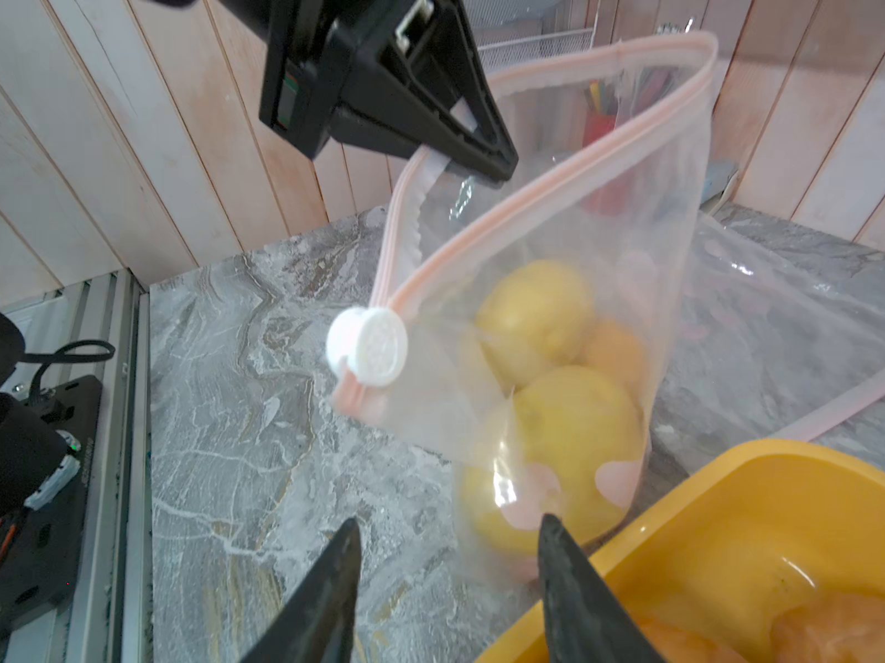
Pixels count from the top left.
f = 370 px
Prompt: does the yellow tray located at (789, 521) fall within 10 centimetres of gripper tips
Response: No.

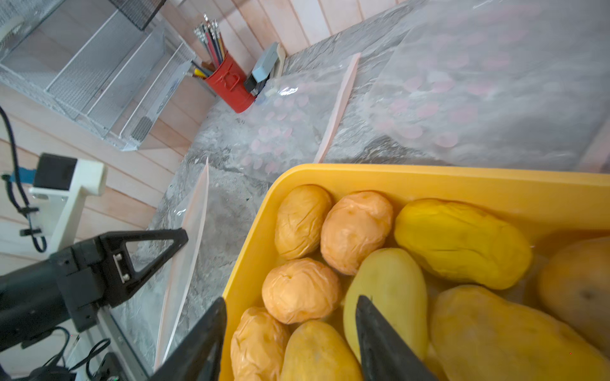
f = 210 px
Prompt: does the bagged potato located at (306, 205) fall within 8.5 centimetres of gripper tips
Response: No.

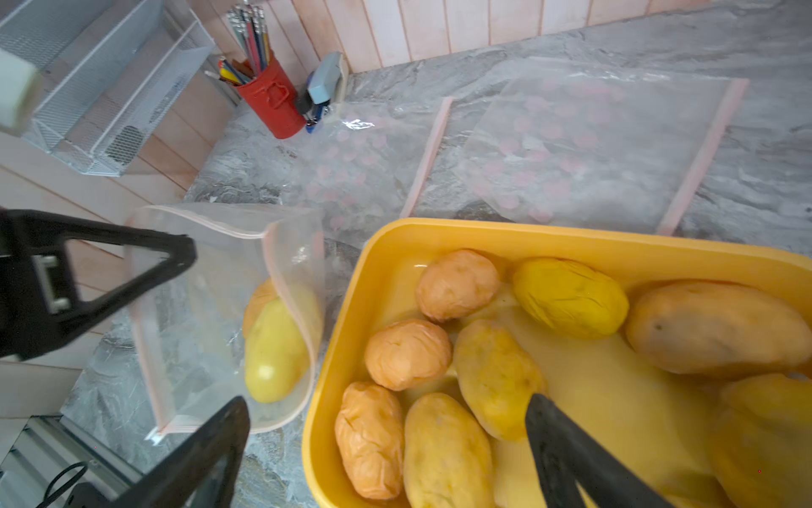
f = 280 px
Prompt: does the greenish-yellow potato located at (446, 462) fall within 6 centimetres of gripper tips
Response: No.

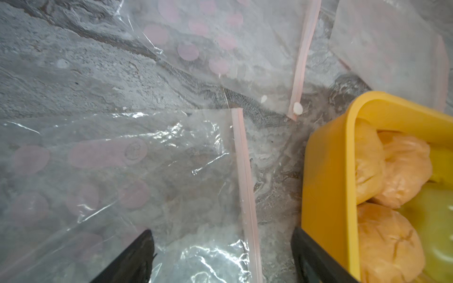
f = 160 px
Prompt: does the yellow tray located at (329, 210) fall within 5 centimetres of gripper tips
Response: No.

